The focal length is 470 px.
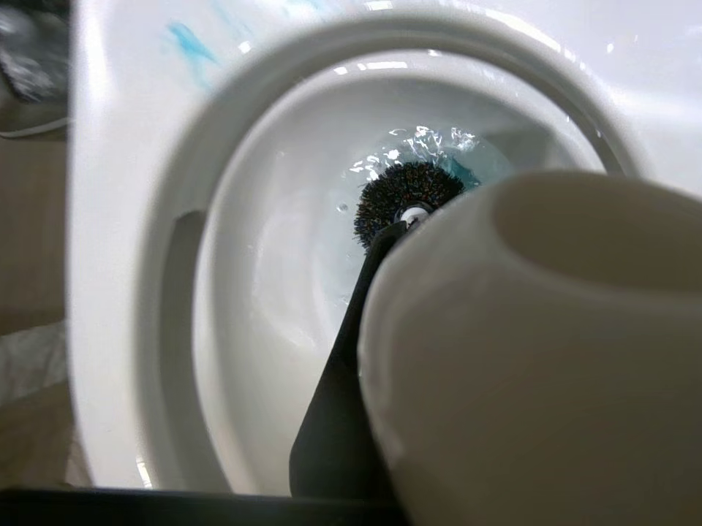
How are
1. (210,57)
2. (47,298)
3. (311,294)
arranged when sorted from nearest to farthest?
(210,57), (311,294), (47,298)

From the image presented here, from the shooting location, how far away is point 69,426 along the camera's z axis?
891 mm

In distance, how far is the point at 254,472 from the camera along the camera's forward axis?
363 mm

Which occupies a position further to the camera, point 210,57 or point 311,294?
point 311,294

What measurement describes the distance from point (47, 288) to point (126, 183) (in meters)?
0.556

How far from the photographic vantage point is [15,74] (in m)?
0.423

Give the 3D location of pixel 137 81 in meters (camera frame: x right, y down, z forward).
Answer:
(-0.105, -0.091, 0.242)

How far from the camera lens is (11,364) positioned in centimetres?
55.6

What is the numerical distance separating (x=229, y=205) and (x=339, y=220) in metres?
0.098

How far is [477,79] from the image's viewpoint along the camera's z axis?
0.263 m

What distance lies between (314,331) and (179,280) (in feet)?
0.424

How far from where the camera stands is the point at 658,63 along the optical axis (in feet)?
0.596

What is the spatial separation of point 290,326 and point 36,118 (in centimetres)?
27.0

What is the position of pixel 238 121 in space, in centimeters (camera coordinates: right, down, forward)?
(-6.4, -8.2, 27.7)

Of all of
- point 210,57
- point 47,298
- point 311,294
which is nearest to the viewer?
point 210,57

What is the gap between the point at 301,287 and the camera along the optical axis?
0.391 metres

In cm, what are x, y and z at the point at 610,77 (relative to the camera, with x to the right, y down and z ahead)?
(11.1, -8.0, 19.0)

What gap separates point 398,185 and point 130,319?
0.169m

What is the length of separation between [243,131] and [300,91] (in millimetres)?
42

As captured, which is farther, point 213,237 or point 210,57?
point 213,237

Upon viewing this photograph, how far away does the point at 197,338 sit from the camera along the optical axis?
0.333 meters

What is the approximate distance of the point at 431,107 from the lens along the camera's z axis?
315 millimetres

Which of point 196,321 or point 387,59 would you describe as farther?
point 196,321
